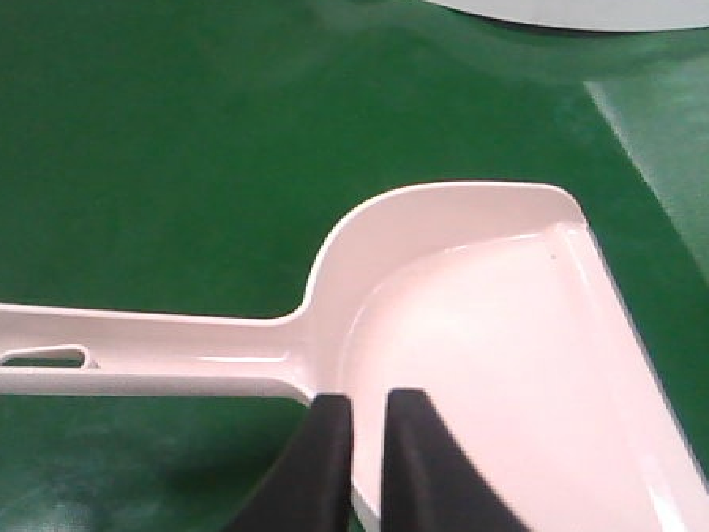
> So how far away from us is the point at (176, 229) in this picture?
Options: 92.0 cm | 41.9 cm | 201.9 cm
41.9 cm
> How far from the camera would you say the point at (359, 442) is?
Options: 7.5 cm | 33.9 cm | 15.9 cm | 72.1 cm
33.9 cm
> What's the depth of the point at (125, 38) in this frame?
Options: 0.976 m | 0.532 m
0.532 m
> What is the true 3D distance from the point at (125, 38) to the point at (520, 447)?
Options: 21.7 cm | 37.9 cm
37.9 cm
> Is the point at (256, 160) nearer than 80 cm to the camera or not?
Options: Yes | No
Yes
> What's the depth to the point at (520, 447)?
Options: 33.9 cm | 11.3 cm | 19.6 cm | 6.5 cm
33.9 cm
